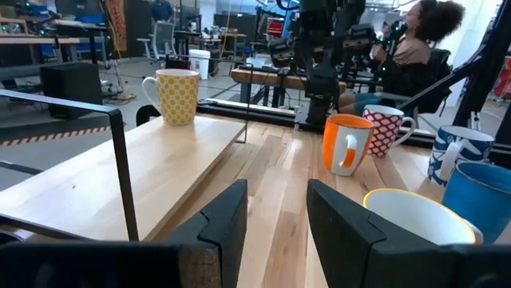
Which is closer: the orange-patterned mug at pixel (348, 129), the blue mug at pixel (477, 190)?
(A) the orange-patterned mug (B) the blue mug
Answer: (B)
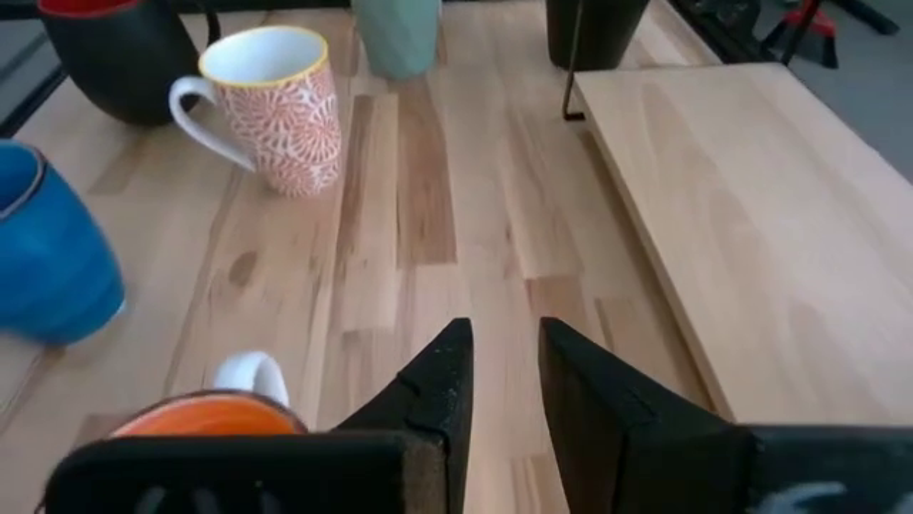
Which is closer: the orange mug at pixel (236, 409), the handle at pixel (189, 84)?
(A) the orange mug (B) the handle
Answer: (A)
